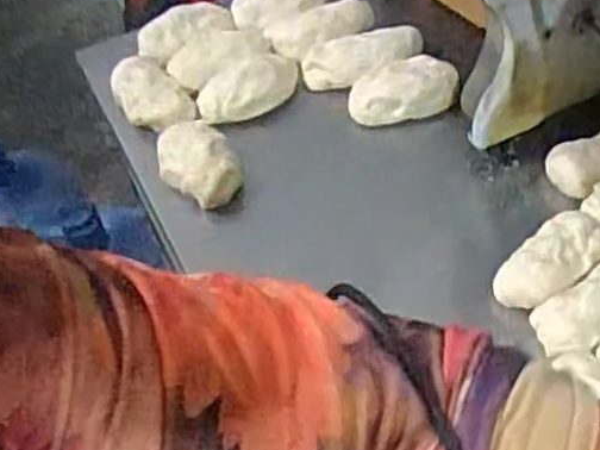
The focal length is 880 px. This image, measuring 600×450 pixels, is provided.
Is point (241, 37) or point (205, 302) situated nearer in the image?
point (205, 302)

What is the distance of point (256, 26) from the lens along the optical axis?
90.7 centimetres

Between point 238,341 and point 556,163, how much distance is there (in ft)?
1.81

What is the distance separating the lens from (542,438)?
273 millimetres

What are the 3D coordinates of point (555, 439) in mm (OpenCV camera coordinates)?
(82, 69, 272)

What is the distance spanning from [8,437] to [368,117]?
648mm

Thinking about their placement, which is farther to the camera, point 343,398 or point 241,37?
point 241,37

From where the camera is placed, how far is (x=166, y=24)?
0.91 m

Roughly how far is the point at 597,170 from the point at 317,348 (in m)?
0.53

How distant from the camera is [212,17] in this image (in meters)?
0.91

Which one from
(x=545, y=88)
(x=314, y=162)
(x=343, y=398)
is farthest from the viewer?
(x=314, y=162)

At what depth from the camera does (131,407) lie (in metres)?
0.24

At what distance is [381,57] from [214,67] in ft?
0.52

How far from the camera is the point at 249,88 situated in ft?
2.74

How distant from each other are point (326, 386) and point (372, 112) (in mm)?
587

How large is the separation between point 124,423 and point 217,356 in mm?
38

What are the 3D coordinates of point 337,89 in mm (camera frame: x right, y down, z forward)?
(37, -129, 868)

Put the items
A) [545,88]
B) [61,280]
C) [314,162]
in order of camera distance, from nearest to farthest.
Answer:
[61,280] < [545,88] < [314,162]

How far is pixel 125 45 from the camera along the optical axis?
36.46 inches

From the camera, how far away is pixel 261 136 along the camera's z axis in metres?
0.87

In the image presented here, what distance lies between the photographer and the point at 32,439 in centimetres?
22.5

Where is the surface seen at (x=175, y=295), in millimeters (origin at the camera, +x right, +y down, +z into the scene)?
(-38, 22, 272)
